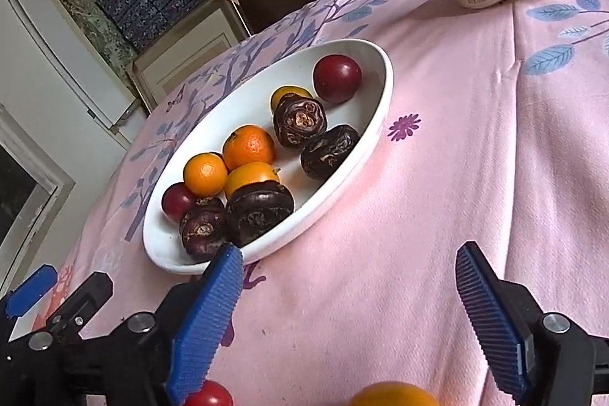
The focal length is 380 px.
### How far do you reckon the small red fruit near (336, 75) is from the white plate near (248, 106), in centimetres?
14.2

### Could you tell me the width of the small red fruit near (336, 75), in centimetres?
4.0

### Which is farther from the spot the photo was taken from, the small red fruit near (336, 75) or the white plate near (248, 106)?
white plate

